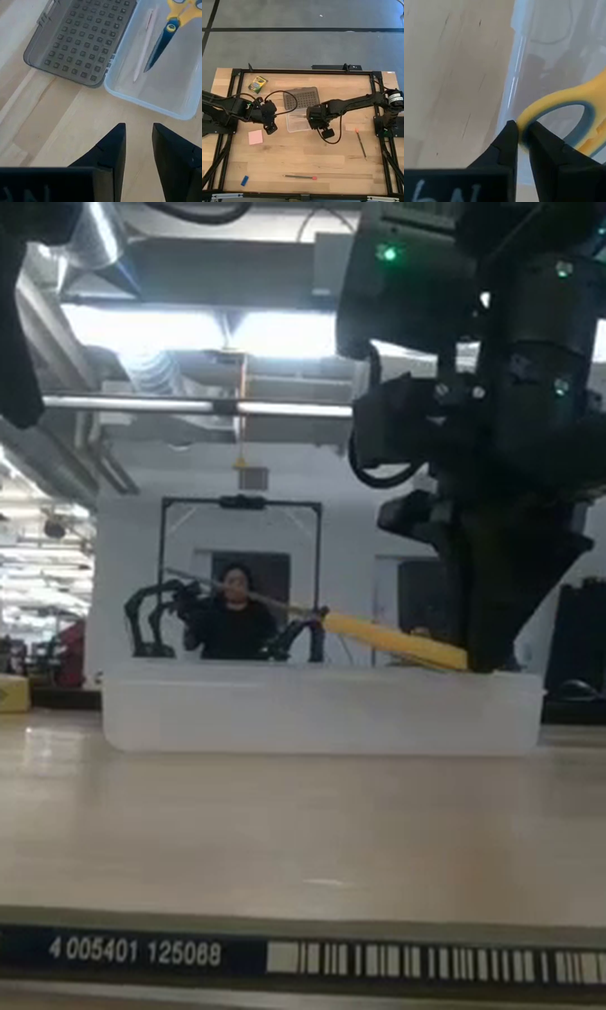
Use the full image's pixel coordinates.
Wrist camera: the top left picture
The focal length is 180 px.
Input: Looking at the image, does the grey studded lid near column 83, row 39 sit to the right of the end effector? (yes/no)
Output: No
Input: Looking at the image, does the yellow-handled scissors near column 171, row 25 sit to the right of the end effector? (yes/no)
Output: Yes
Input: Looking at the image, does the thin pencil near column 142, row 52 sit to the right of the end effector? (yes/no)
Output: Yes
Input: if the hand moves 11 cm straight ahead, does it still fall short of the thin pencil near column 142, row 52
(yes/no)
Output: Yes
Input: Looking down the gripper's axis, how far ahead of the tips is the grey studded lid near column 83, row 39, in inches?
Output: 9.3 in
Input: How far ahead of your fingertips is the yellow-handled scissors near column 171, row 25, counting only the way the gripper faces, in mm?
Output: 160 mm
